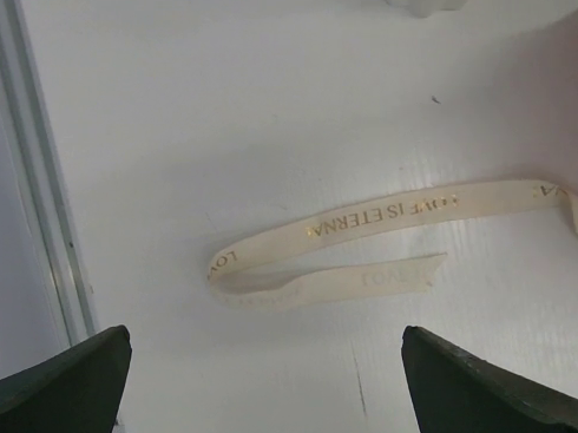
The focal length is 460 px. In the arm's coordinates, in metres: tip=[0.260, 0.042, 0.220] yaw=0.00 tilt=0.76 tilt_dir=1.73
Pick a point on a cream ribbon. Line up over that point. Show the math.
Cream ribbon: pixel (438, 204)
Where the gripper would land: (309, 266)
Gap right in the image ≈ 0.093 m
Gap up in the image ≈ 0.046 m
Image right, in the arm's axes = (cos(yaw), sin(yaw)) = (cos(0.00), sin(0.00)) = (1.000, 0.000)
Image up, in the arm's axes = (-sin(yaw), cos(yaw)) = (0.000, 1.000)
Move = gap right * image right + gap up * image up = 0.093 * (1.000, 0.000) + 0.046 * (0.000, 1.000) = (0.093, 0.046) m
New position = tip + move = (0.260, 0.042) + (0.093, 0.046) = (0.353, 0.088) m
Length of the move = sqrt(0.093^2 + 0.046^2) = 0.104 m
Already lined up (within 0.02 m)? 0.104 >= 0.02, so no
